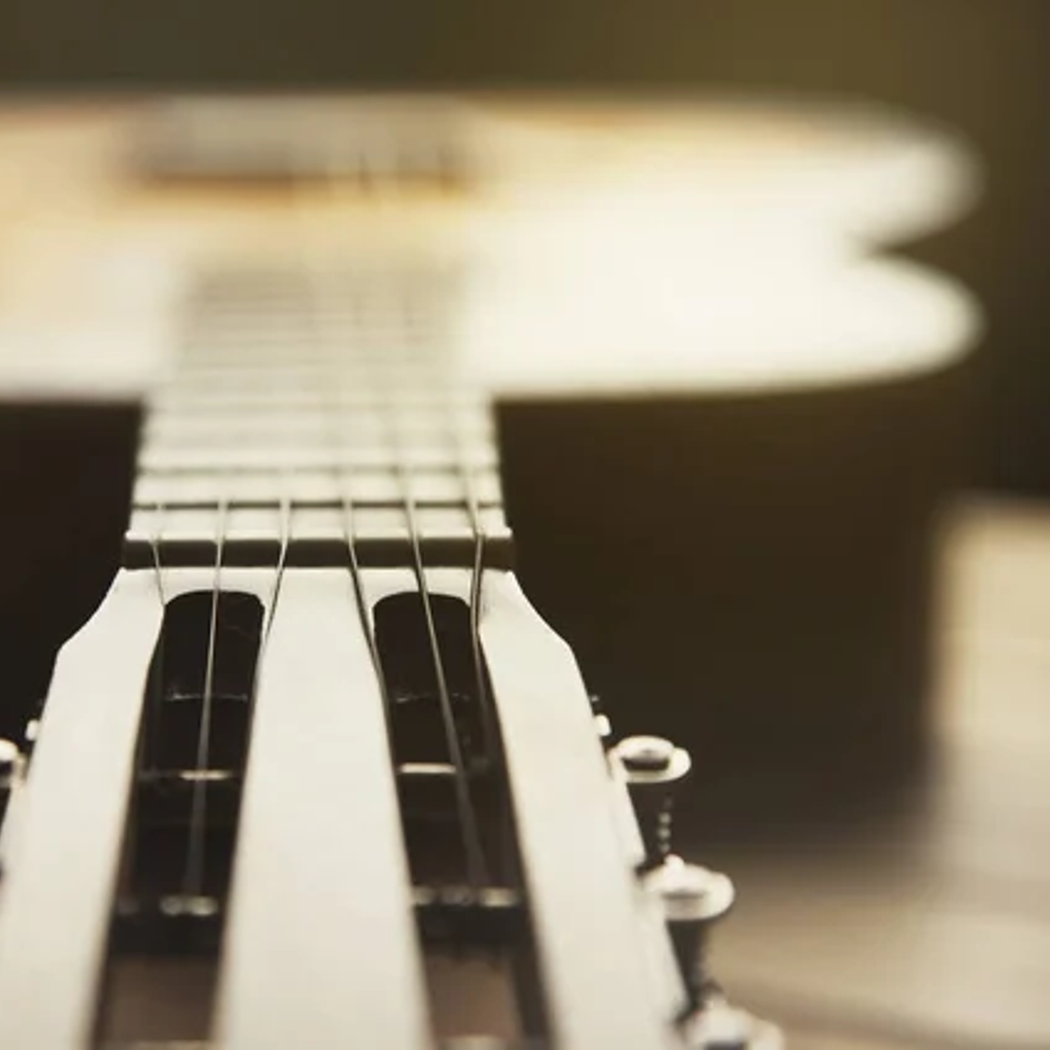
A straight line from the tuning peg seen at [692, 917] to the tuning machine seen at [652, 791] would be 3 centimetres long.
The distance from the camera to the tuning peg seen at [692, 917] is 34 centimetres.
